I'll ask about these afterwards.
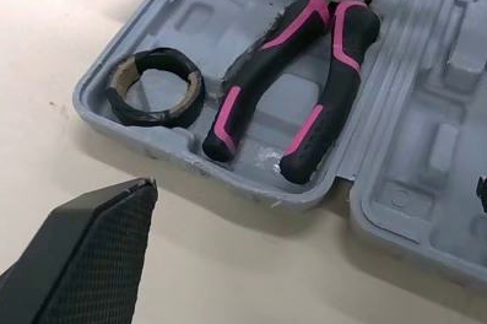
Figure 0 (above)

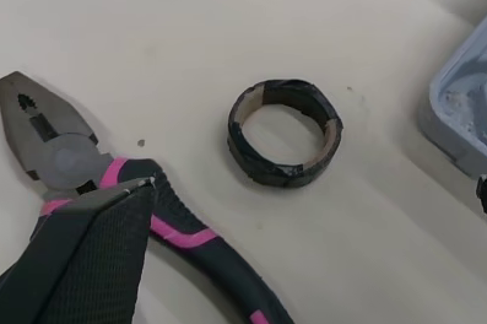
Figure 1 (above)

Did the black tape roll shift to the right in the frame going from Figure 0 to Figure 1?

Yes.

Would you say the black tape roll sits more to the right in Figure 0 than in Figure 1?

No.

